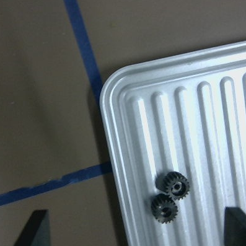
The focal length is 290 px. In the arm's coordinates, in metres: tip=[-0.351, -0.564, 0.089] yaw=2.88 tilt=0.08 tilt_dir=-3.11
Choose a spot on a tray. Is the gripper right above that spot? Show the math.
Tray: at (236, 124)
Where the gripper would land: (120, 172)
Offset right in the image: about 0.102 m
Offset up in the image: about 0.037 m
Image right, in the arm's axes = (cos(yaw), sin(yaw)) = (cos(2.88), sin(2.88)) = (-0.966, 0.259)
Image up, in the arm's axes = (-sin(yaw), cos(yaw)) = (-0.259, -0.966)
Move = offset right * image right + offset up * image up = 0.102 * (-0.966, 0.259) + 0.037 * (-0.259, -0.966) = (-0.108, -0.009) m
New position = tip + move = (-0.351, -0.564) + (-0.108, -0.009) = (-0.459, -0.573) m
Distance to move = sqrt((-0.108)^2 + (-0.009)^2) = 0.108 m
Lined up (within 0.02 m)? 0.108 >= 0.02, so no
